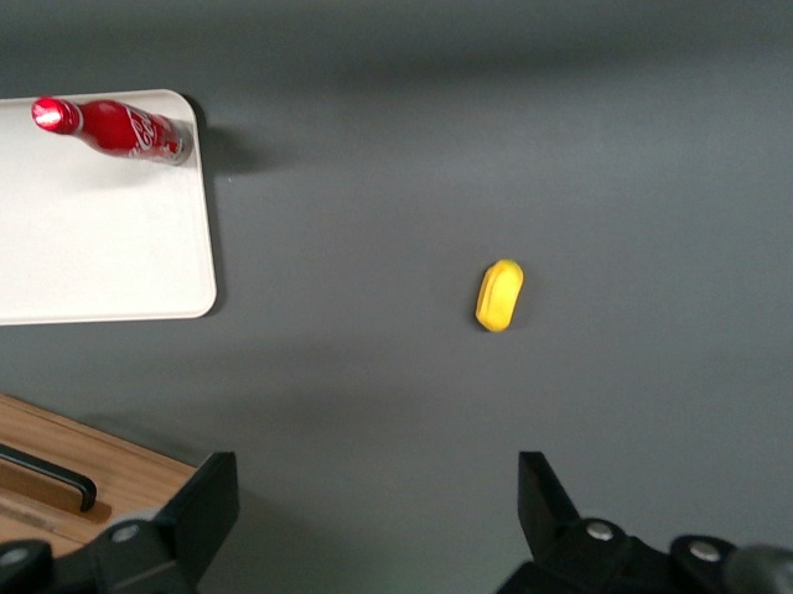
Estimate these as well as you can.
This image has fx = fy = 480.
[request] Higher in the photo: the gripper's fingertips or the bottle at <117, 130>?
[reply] the bottle at <117, 130>
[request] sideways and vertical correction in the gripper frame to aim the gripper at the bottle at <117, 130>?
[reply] 25.5 centimeters left, 17.0 centimeters up
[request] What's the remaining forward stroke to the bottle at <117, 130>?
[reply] 30.4 centimeters
